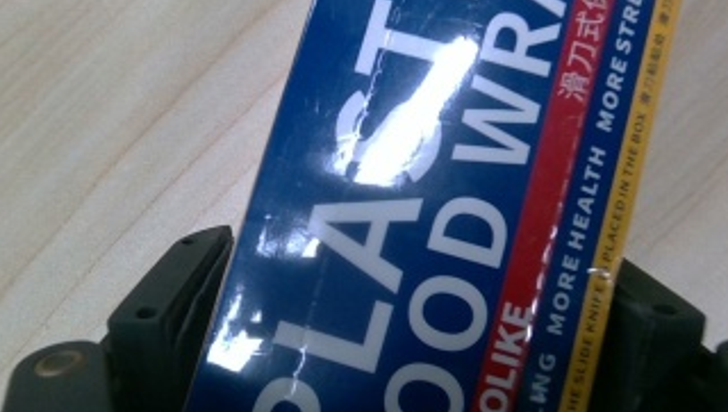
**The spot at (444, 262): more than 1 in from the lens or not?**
Yes.

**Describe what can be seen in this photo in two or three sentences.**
A glossy box of plastic food wrap is seen close up, tilted and running out of the frame, with large white lettering on its front. Black gripper parts show on either side of it. Behind it is a pale surface with a wood grain.

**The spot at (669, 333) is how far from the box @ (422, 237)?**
1.4 in.

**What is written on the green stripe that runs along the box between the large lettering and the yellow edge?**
That stripe is red, not green, and it carries white Chinese characters and English letters including "OLIKE".

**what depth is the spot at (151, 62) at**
4.6 in.

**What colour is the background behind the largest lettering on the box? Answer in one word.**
Blue

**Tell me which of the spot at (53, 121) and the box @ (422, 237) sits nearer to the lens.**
The box @ (422, 237).

